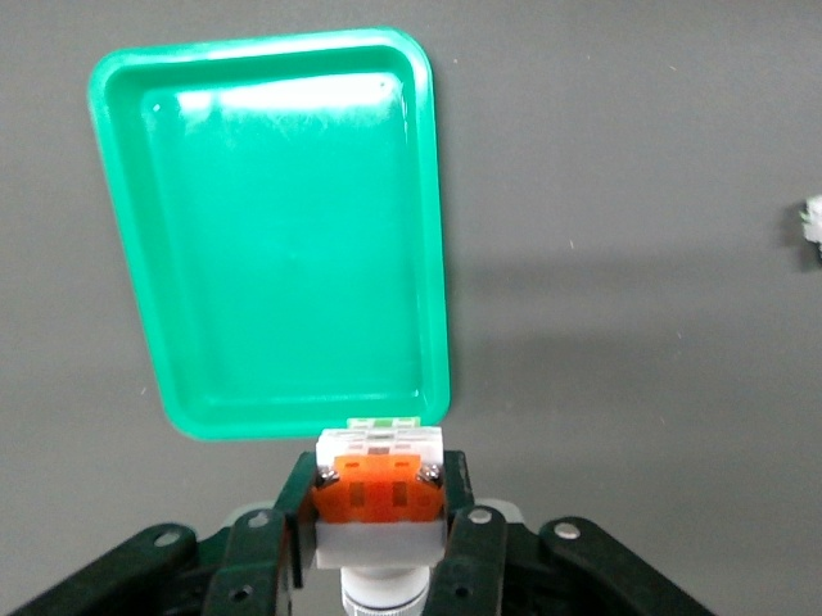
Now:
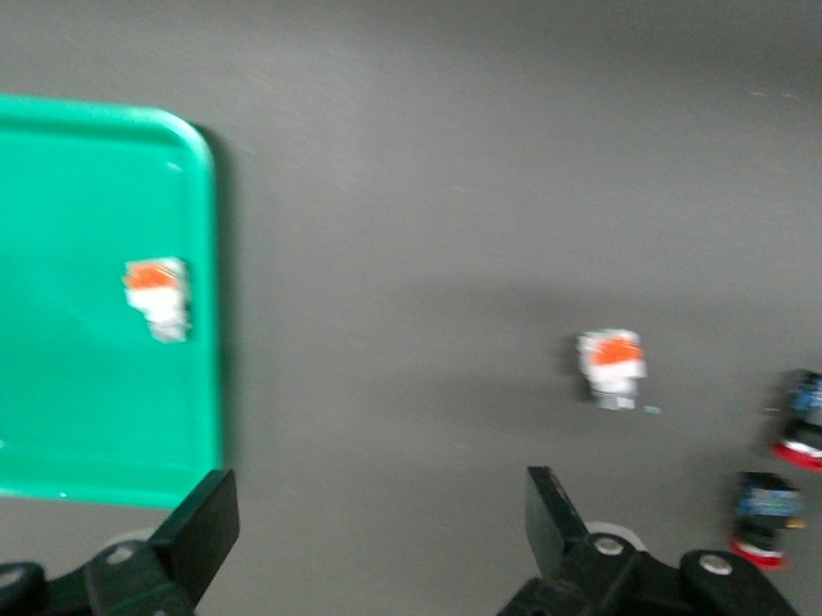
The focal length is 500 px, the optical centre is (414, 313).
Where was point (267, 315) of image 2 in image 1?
[481, 226]
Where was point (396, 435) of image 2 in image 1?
[613, 332]
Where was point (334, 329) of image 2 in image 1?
[549, 231]
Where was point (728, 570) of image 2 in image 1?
on the gripper
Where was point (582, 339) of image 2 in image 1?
[810, 205]
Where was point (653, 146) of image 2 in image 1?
out of view
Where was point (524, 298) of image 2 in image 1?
[742, 172]
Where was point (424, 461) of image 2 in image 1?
[642, 355]
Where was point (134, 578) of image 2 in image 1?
on the gripper
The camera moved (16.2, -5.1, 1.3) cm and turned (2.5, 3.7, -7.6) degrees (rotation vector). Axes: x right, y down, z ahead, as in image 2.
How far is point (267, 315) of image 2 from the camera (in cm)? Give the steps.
In image 1: (481, 226)
Lens distortion: small
With the camera's turn undone = (481, 226) rotated by (-2.5, -3.7, 7.6) degrees = (457, 256)
Disparity in x = 457 - 267 = 190 px
Pixels from centre = 457 - 414 = 43 px
Depth = (focal length * move right - pixels from centre * move ahead) / disparity = (500 * 16.2 - 43 * 1.3) / 190 = (8100 - 55.9) / 190 = 8044.1 / 190 = 42.3 cm
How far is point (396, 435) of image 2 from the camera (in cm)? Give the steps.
In image 1: (613, 332)
Lens distortion: small
With the camera's turn undone = (613, 332) rotated by (-2.5, -3.7, 7.6) degrees = (572, 377)
Disparity in x = 572 - 396 = 176 px
Pixels from centre = 572 - 414 = 158 px
Depth = (focal length * move right - pixels from centre * move ahead) / disparity = (500 * 16.2 - 158 * 1.3) / 176 = (8100 - 205.4) / 176 = 7894.6 / 176 = 44.9 cm
